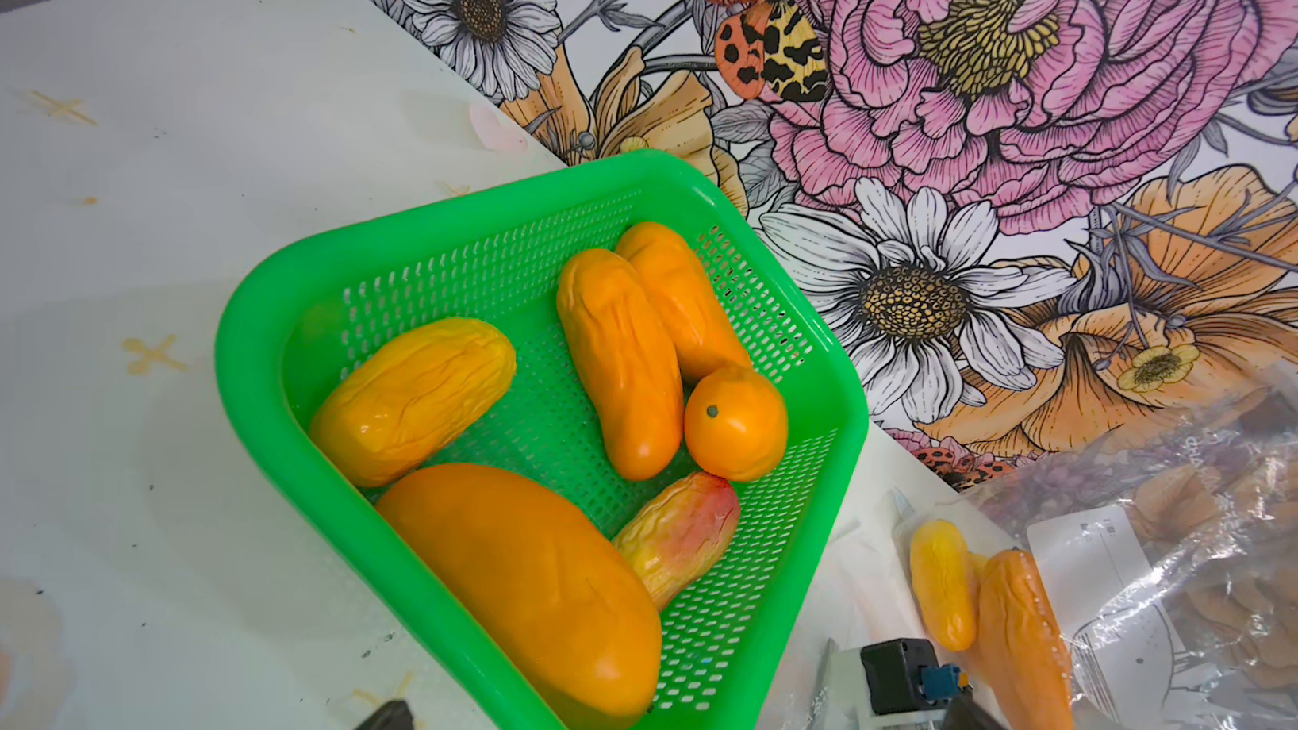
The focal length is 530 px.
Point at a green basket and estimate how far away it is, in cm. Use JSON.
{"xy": [470, 255], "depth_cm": 28.3}
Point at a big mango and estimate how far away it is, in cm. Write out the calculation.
Pixel: (507, 543)
Edges: (439, 465), (650, 704)
Span in pixels = √((650 − 439)² + (704 − 465)²) = 319 px
Real span ≈ 14.5 cm
Distance from the camera = focal length × real span / span in pixels = 530 × 14.5 / 319 = 24.1 cm
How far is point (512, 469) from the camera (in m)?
0.32
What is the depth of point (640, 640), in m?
0.25
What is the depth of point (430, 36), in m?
0.43
